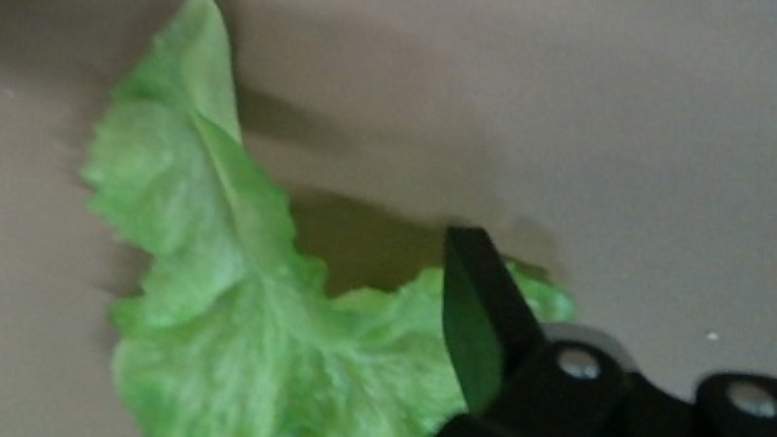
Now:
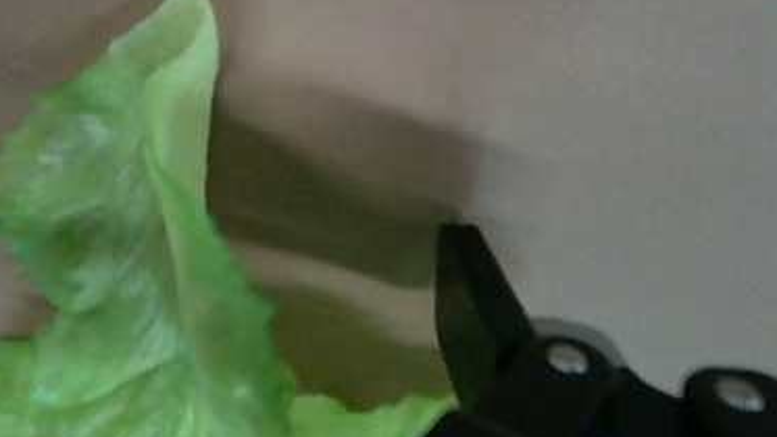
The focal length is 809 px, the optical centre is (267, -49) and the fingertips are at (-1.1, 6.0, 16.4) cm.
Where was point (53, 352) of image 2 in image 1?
[155, 287]
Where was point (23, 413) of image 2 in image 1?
[144, 336]
